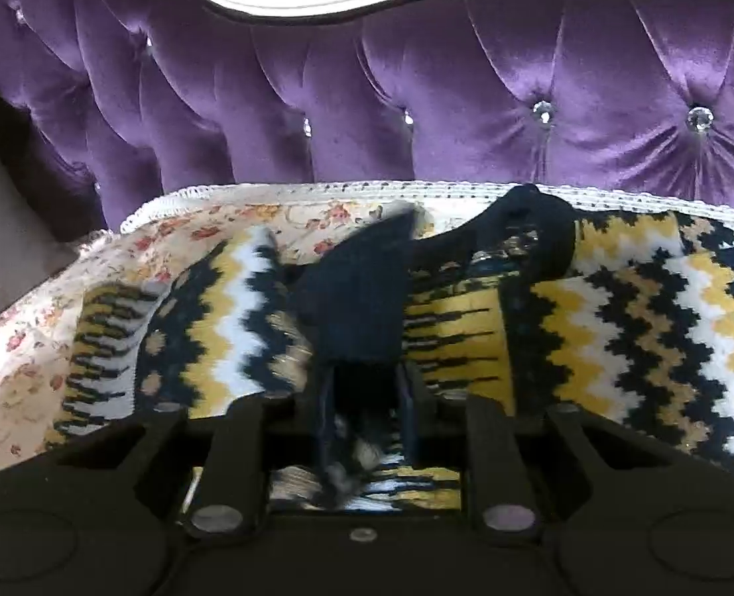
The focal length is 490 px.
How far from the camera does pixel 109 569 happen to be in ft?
0.145

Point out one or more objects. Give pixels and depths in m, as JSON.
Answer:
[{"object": "small knitted sweater", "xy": [658, 328], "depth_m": 0.170}, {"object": "floral cover", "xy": [8, 375], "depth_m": 0.303}]

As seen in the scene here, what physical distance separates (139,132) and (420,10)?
0.997 ft

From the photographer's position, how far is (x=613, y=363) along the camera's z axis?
6.69 inches

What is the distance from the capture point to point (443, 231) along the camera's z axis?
0.269 m

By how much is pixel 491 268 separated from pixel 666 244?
3.33 inches

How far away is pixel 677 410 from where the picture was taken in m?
0.146

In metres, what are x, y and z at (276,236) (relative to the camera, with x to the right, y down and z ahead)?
(-0.061, -0.041, 0.326)

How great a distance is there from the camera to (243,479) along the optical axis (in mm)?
66

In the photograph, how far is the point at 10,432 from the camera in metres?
0.254

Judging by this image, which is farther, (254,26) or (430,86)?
(254,26)

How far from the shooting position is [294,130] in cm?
36.3

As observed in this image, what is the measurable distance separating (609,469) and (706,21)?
22.3 centimetres

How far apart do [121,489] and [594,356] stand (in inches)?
6.65

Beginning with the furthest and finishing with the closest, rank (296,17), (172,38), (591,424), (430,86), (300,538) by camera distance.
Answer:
(172,38), (296,17), (430,86), (591,424), (300,538)

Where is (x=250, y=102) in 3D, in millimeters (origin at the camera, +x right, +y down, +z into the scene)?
(-93, -155, 363)

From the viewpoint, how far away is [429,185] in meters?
0.299

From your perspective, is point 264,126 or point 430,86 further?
point 264,126
